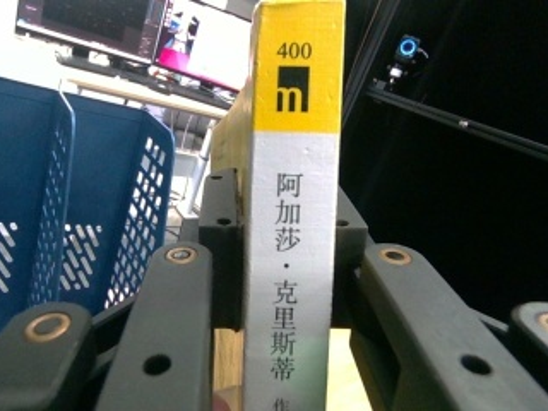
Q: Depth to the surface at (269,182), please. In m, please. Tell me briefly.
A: The distance between the lens and the surface at (269,182) is 0.07 m.
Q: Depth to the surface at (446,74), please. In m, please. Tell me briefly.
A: The distance between the lens and the surface at (446,74) is 1.39 m.
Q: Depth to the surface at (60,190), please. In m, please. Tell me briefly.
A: The distance between the lens and the surface at (60,190) is 0.28 m.
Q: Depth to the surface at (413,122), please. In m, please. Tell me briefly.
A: The distance between the lens and the surface at (413,122) is 1.46 m.
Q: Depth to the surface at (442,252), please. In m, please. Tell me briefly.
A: The distance between the lens and the surface at (442,252) is 1.38 m.
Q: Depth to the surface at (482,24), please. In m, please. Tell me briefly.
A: The distance between the lens and the surface at (482,24) is 1.31 m.
